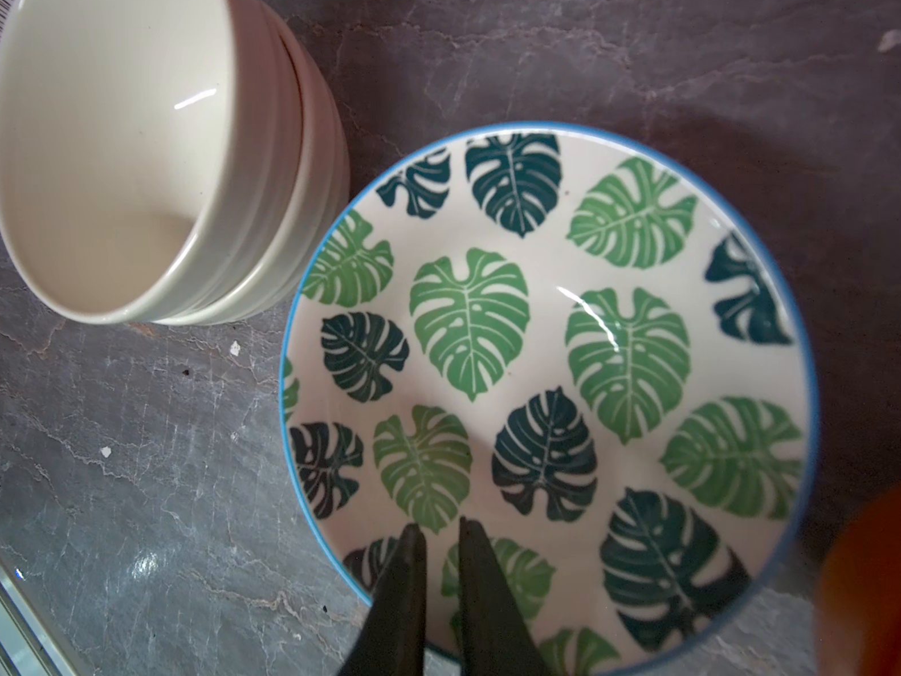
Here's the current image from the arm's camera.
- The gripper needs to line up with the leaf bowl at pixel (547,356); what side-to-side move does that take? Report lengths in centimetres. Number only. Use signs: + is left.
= -3.7
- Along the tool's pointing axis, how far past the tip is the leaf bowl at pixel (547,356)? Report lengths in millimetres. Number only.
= 52
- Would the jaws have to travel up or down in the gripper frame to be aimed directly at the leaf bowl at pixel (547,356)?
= up
